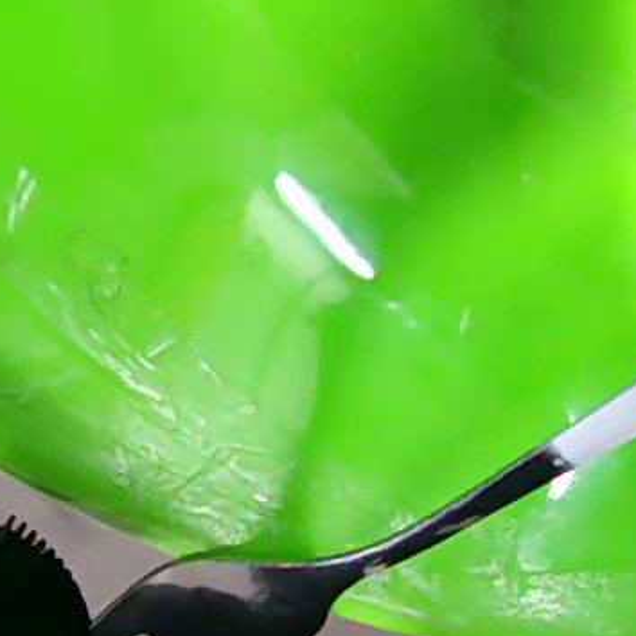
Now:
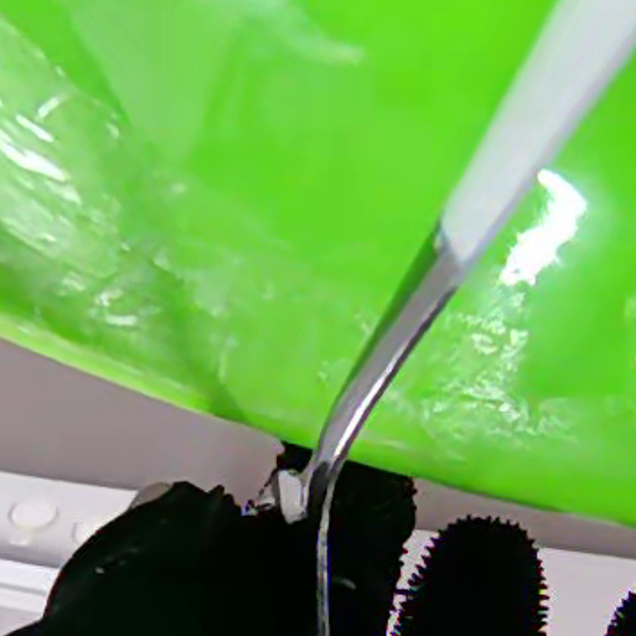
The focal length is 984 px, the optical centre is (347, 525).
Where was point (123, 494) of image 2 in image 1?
out of view
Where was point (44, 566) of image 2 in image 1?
out of view
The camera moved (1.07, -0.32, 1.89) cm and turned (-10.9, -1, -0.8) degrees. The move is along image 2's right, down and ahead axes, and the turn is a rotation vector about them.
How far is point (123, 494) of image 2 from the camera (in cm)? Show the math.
Same point in image 1: out of view, so can't triangulate
Depth by eye ~ 47.2 cm
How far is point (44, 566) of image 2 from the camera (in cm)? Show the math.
Same point in image 1: out of view, so can't triangulate
Depth by eye ~ 47.2 cm
